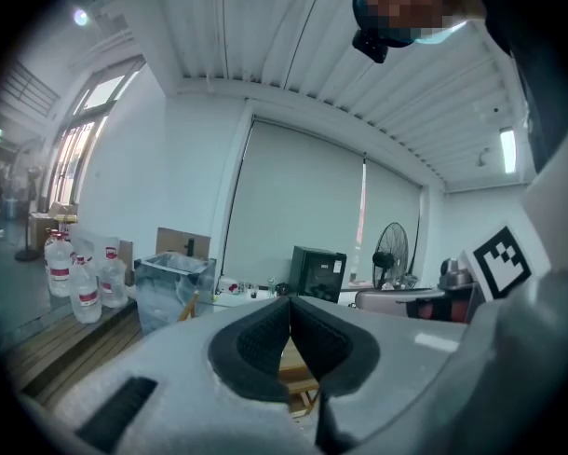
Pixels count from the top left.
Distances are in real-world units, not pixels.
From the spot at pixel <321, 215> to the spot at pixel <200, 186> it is 1.48 m.
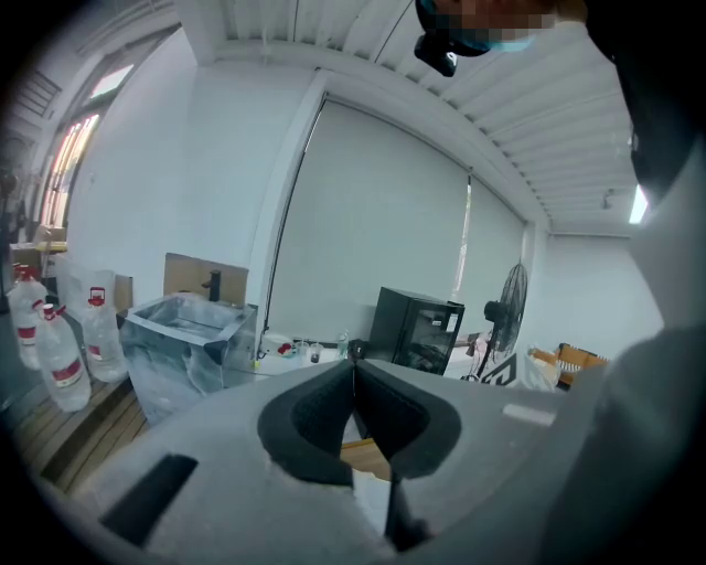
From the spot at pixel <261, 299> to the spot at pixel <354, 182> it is 1.13 m.
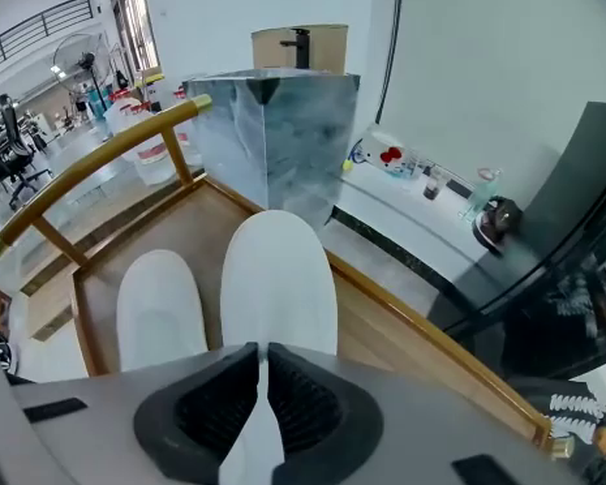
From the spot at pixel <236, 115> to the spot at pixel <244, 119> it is 0.04 m.
